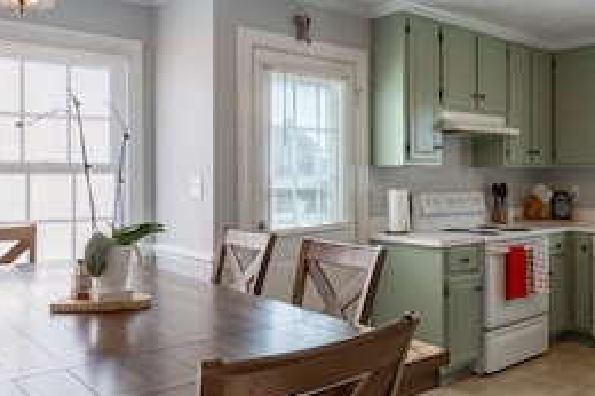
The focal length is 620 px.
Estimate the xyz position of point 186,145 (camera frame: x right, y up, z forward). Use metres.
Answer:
(-0.62, 0.31, 3.71)

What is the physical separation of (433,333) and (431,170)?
1.33 metres

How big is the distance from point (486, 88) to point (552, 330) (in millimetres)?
1827

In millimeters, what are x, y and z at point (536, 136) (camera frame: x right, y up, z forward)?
(1946, 501, 4853)

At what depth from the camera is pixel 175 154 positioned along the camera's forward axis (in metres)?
3.81

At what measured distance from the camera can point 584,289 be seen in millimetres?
4364

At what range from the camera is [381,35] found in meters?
4.11

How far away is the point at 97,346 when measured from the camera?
5.47 feet

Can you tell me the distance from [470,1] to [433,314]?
6.66ft

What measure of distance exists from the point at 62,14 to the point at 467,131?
2687 millimetres

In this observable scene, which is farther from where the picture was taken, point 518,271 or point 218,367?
point 518,271

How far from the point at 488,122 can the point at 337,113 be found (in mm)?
1181

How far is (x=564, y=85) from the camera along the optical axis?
4905 mm

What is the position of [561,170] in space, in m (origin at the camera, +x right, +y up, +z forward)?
(2.29, 0.24, 5.16)

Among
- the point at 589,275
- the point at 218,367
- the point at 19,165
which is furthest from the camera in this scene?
the point at 589,275

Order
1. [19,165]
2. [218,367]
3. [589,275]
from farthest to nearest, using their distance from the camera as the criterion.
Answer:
[589,275]
[19,165]
[218,367]

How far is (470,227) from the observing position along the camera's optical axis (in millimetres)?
4640

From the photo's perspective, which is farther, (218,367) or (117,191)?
(117,191)

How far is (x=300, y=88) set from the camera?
3.88 metres

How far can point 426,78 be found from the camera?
4.07 meters

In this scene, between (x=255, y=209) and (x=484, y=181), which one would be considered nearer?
(x=255, y=209)

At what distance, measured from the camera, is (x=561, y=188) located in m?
5.15

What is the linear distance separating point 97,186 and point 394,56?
79.6 inches
